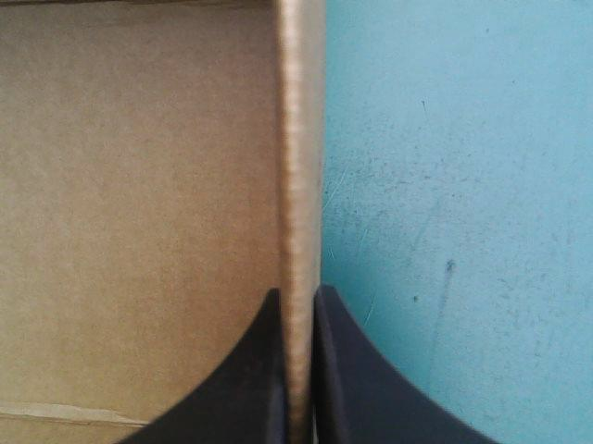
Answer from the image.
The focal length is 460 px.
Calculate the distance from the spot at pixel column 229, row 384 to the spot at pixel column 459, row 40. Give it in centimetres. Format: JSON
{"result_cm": 41.3}
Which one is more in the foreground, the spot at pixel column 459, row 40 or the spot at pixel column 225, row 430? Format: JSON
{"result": "spot at pixel column 225, row 430"}
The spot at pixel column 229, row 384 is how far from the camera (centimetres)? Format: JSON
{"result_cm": 7.5}
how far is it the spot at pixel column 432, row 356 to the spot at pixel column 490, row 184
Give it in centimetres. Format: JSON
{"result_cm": 14.6}
